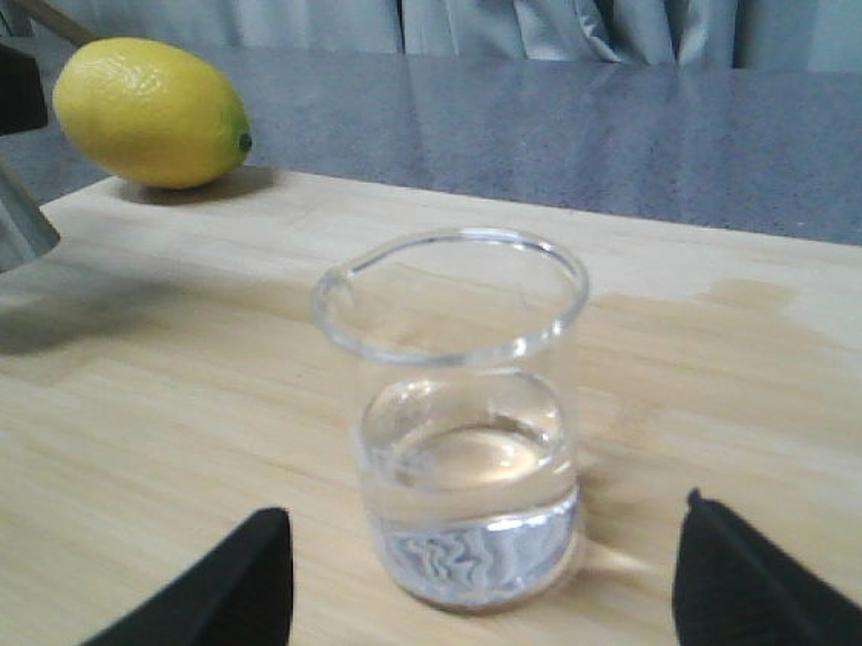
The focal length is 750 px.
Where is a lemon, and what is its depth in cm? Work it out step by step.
Position in the image: (157, 115)
Opposite edges: (121, 177), (185, 51)
Size in the image = sqrt((185 - 121)^2 + (177 - 51)^2) = 141 px
True size: about 6.2 cm
Depth = focal length * true size / size in the image = 750 * 6.2 / 141 = 33.0 cm
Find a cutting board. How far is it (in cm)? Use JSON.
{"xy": [767, 372], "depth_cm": 20.6}
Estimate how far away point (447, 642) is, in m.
0.14
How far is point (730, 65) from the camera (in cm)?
57.1
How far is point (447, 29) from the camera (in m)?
0.65
